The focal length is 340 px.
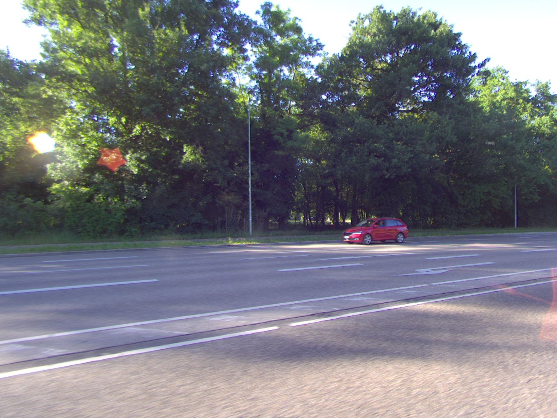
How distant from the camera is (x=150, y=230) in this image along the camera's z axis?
888 inches

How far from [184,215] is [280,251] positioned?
11.7m

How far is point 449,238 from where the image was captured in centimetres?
2256

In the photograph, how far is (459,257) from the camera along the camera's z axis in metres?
11.7

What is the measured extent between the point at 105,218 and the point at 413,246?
17.6 m

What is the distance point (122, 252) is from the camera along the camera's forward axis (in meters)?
14.5

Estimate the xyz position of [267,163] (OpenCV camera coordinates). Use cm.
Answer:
(-82, -338, 2642)

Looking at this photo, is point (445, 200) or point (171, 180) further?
point (445, 200)

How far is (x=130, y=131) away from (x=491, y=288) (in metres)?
22.4

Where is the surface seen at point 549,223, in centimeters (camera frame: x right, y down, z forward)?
(3311, 173, 4109)

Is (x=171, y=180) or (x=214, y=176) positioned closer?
(x=171, y=180)

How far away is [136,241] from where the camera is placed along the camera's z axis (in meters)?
17.9

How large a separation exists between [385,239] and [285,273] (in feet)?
46.3

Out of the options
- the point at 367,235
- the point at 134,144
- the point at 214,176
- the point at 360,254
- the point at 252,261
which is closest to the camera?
the point at 252,261

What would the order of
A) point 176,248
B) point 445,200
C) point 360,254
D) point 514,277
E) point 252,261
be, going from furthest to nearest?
point 445,200, point 176,248, point 360,254, point 252,261, point 514,277

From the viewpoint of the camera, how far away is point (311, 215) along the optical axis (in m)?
45.6

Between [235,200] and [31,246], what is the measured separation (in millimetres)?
12791

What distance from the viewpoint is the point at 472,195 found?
29627 millimetres

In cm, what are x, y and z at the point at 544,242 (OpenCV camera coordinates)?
(1470, 176, 1857)

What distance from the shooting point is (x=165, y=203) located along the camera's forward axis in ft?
75.5

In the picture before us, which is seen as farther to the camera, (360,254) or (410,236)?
(410,236)

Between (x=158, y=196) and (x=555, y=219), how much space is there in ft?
152

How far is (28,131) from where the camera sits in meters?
27.0
